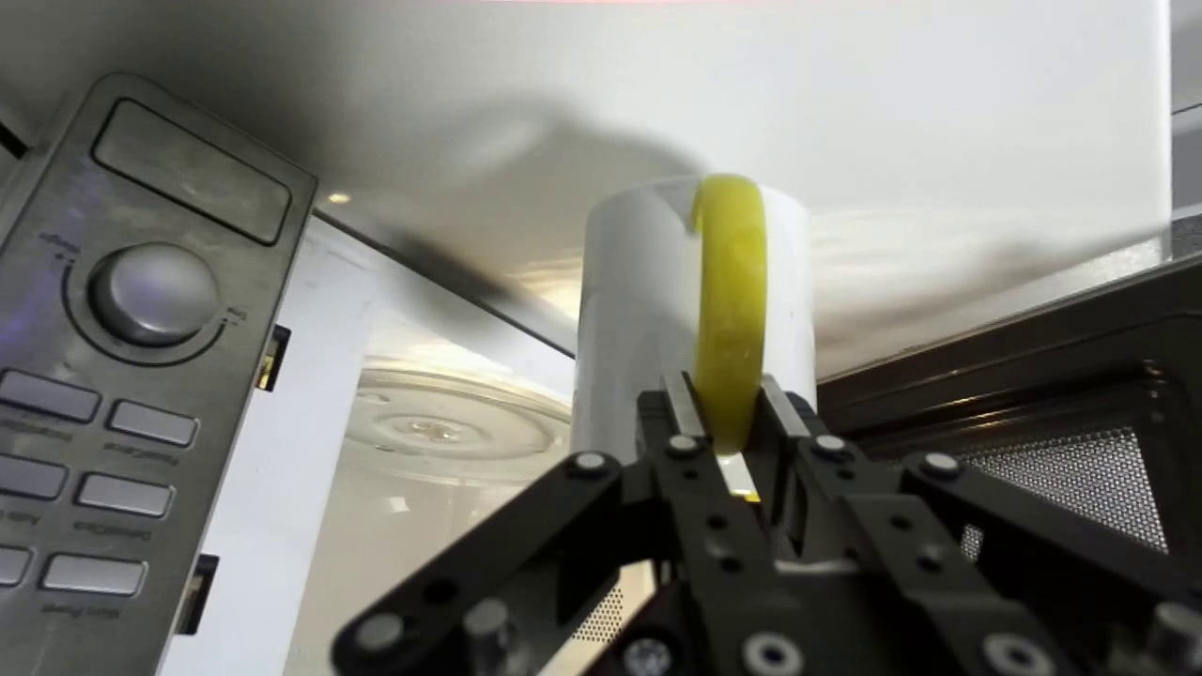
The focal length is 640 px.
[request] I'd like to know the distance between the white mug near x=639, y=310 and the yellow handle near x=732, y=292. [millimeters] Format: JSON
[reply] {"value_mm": 32}
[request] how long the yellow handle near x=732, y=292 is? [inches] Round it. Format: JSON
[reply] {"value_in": 3}
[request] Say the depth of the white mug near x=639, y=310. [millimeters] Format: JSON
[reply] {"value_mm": 178}
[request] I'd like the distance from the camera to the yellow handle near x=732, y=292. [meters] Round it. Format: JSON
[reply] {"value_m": 0.15}
